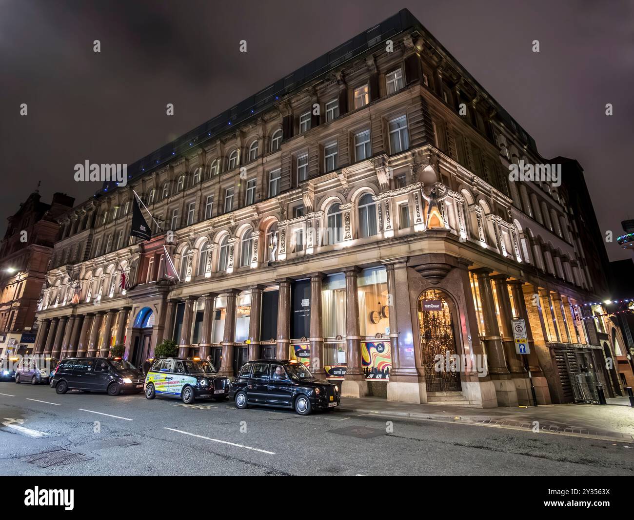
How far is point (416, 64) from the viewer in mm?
19484

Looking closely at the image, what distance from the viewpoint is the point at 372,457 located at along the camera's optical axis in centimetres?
607

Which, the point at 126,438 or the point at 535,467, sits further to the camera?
the point at 126,438

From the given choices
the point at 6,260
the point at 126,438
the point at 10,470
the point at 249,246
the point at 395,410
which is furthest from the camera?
the point at 6,260

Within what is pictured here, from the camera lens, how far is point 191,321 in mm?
25641

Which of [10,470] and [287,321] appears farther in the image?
[287,321]

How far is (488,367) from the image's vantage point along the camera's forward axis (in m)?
17.0

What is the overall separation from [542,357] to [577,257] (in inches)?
814

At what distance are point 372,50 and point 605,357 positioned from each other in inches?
1307

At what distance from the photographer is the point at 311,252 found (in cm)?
2003

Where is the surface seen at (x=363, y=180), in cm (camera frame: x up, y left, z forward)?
(469, -275, 1925)

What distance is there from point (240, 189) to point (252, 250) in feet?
19.5

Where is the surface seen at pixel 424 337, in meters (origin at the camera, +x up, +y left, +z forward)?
(-3.84, -5.33, 16.23)

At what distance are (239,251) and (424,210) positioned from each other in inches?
553

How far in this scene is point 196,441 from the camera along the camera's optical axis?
23.4 feet

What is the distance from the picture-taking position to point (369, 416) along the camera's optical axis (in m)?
11.5

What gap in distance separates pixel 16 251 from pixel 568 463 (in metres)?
71.9

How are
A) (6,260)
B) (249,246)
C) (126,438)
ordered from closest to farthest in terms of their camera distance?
1. (126,438)
2. (249,246)
3. (6,260)

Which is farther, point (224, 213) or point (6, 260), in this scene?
point (6, 260)

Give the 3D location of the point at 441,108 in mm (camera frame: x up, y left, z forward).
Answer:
(9412, -7757, 20297)

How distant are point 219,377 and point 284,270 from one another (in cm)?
782

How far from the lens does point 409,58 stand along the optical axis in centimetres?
1991

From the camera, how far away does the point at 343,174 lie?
19.7 metres
